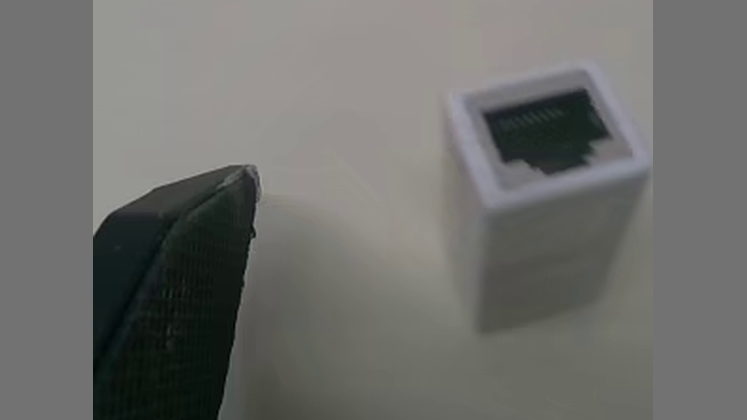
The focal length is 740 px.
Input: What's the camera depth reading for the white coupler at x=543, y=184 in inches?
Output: About 3.4 inches.
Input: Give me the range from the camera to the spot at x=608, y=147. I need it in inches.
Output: About 3.6 inches.
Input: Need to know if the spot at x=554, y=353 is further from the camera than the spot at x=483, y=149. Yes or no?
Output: Yes.
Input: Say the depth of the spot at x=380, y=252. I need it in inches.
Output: About 4.7 inches.
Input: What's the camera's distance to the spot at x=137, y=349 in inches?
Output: About 2.6 inches.
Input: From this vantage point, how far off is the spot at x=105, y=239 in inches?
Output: About 2.9 inches.
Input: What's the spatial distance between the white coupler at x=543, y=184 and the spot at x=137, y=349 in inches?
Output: About 1.9 inches.
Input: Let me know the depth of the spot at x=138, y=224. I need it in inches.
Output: About 3.0 inches.
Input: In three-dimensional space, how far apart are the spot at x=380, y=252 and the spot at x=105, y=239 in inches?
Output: About 2.1 inches.
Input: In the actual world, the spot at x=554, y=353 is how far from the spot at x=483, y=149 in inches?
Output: About 1.5 inches.
